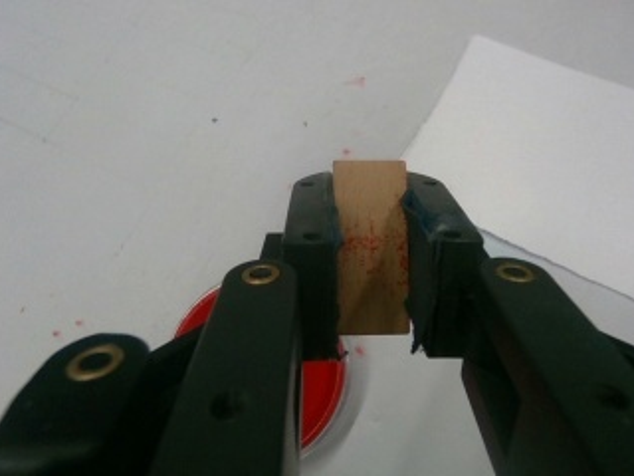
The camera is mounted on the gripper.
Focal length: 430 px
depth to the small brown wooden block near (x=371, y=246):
4.0 inches.
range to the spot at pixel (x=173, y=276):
8.4 inches.
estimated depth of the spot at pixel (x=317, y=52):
9.6 inches.
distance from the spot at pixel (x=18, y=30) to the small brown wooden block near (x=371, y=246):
12.0 inches.
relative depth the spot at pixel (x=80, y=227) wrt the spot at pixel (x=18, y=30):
-2.1 inches.
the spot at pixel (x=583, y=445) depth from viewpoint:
1.8 inches.
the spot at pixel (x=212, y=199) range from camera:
8.8 inches.
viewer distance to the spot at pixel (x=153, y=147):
9.5 inches.
